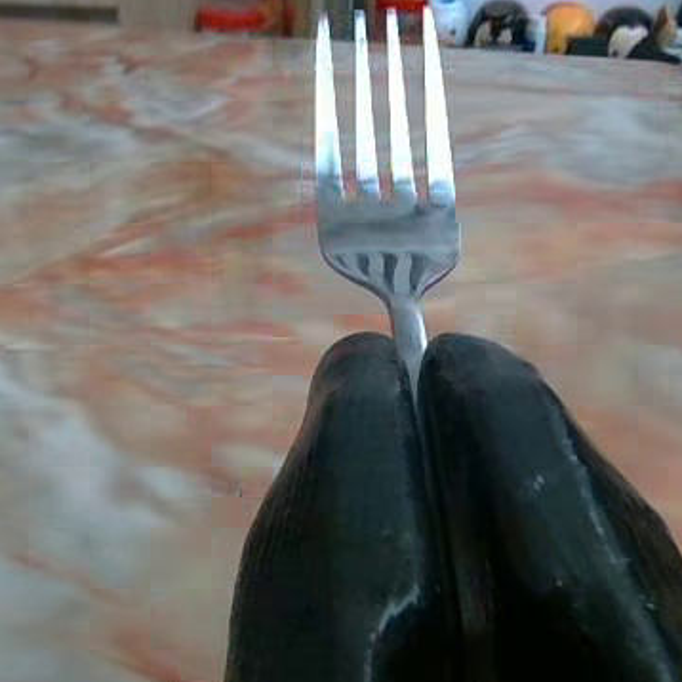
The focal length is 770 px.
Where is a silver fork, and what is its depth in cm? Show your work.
Position in the image: (395, 242)
Opposite edges: (316, 207), (453, 198)
Span in pixels = √((453 - 316)² + (207 - 198)²) = 137 px
Actual span ≈ 2.4 cm
Depth = focal length · actual span / span in pixels = 770 · 2.4 / 137 = 13.5 cm
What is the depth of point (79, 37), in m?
0.82
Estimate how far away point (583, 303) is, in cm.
34.6
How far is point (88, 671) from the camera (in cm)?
18.8
